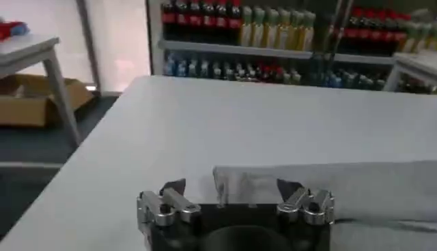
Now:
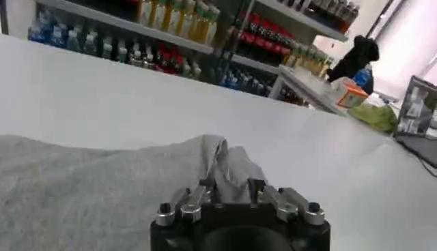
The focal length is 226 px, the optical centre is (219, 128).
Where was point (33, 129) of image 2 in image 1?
[218, 137]
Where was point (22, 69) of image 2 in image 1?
[194, 98]
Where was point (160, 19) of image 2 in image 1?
[259, 37]
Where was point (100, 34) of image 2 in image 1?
[211, 62]
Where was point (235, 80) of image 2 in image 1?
[338, 79]
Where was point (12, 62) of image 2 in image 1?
[187, 94]
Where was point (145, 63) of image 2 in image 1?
[249, 78]
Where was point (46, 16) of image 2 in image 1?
[172, 57]
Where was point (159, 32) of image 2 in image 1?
[258, 49]
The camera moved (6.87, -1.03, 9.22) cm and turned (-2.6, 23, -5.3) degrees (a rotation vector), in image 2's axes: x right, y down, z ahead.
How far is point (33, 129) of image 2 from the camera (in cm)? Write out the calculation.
Same point in image 1: (218, 137)
Lens distortion: small
With the camera's turn undone = (218, 137) rotated by (2.6, -23, 5.3) degrees = (122, 122)
Disparity in x = 122 - 33 = 89 px
Pixels from centre = 122 - 219 = -97 px
Depth = (focal length * move right - pixels from centre * move ahead) / disparity = (226 * 6.87 - (-97) * 9.22) / 89 = (1552.62 - (-894.34)) / 89 = 2446.96 / 89 = 27.5 cm
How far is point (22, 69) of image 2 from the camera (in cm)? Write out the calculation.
Same point in image 1: (194, 98)
Lens distortion: small
With the camera's turn undone = (194, 98) rotated by (2.6, -23, 5.3) degrees = (96, 75)
Disparity in x = 96 - 22 = 74 px
Pixels from centre = 96 - 219 = -123 px
Depth = (focal length * move right - pixels from centre * move ahead) / disparity = (226 * 6.87 - (-123) * 9.22) / 74 = (1552.62 - (-1134.06)) / 74 = 2686.68 / 74 = 36.3 cm
